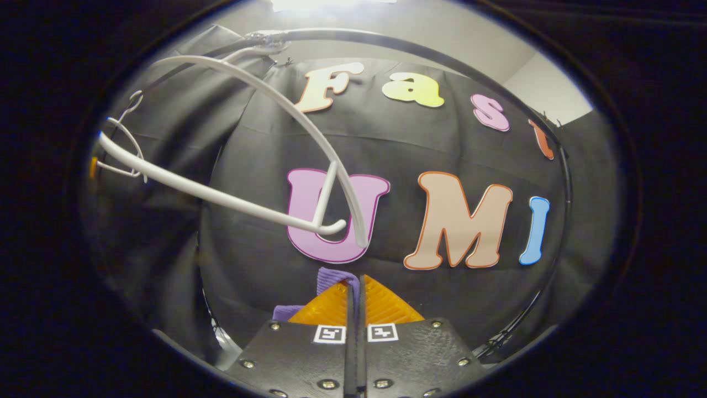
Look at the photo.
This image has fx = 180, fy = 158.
[request] How far is pixel column 469, row 305 from where the picture was taken?
[A] 67 centimetres
[B] 38 centimetres
[reply] [B] 38 centimetres
[request] Pixel column 344, row 239 — depth?
[A] 83 centimetres
[B] 46 centimetres
[reply] [B] 46 centimetres
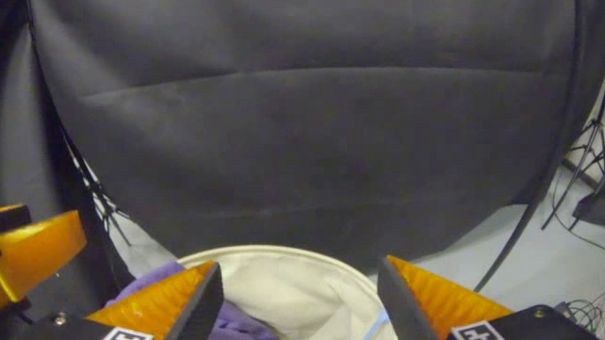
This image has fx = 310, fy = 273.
[request] How far is pixel column 195, row 121 from where the picture was taken?
[A] 54 centimetres
[B] 27 centimetres
[reply] [A] 54 centimetres
[request] Pixel column 346, row 33 — depth?
[A] 27 centimetres
[B] 16 centimetres
[C] 47 centimetres
[reply] [C] 47 centimetres
